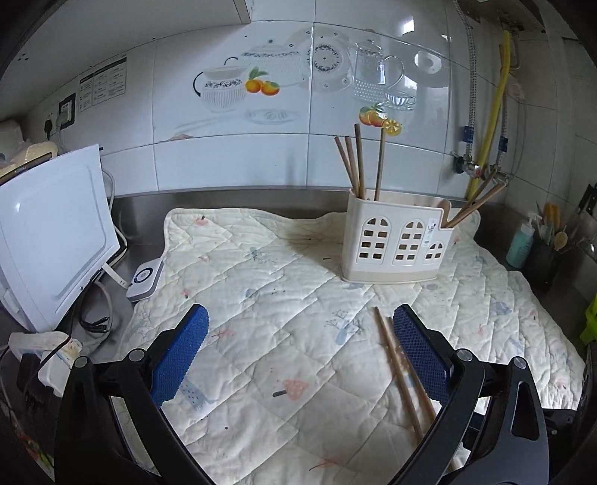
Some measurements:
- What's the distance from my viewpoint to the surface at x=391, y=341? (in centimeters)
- Depth: 26.2 cm.
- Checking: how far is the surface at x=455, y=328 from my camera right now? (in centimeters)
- 27.2 cm, roughly.
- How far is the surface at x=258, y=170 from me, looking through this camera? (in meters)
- Roughly 0.443 m from the viewpoint.
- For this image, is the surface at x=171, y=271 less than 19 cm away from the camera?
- nope
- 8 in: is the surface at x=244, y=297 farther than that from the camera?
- yep
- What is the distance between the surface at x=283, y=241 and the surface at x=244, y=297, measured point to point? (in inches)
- I'd say 6.9 in.
